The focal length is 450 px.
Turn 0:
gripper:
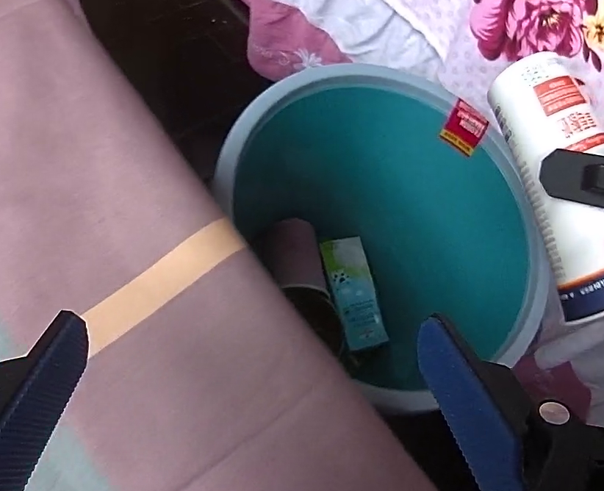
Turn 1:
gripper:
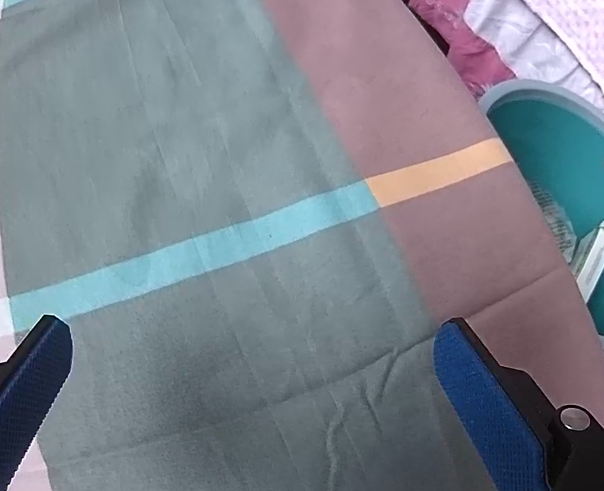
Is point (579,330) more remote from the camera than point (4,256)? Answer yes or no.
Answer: yes
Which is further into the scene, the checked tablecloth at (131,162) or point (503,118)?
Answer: point (503,118)
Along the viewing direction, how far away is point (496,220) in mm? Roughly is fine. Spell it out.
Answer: two hundred four millimetres
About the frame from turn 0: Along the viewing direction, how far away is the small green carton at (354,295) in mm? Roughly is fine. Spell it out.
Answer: four hundred seventy-six millimetres
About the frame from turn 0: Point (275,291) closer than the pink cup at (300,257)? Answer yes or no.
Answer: yes
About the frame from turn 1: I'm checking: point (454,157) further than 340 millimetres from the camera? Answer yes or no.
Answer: no
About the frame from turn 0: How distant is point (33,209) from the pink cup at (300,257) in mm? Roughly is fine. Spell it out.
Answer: three hundred sixteen millimetres
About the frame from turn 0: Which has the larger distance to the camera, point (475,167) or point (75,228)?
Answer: point (475,167)
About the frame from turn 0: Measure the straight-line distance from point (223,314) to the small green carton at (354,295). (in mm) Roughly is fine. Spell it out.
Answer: three hundred twenty-one millimetres
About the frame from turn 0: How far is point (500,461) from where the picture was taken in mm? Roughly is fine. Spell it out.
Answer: seventy-four millimetres
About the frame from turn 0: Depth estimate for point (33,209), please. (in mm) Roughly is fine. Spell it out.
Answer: one hundred fifty-nine millimetres
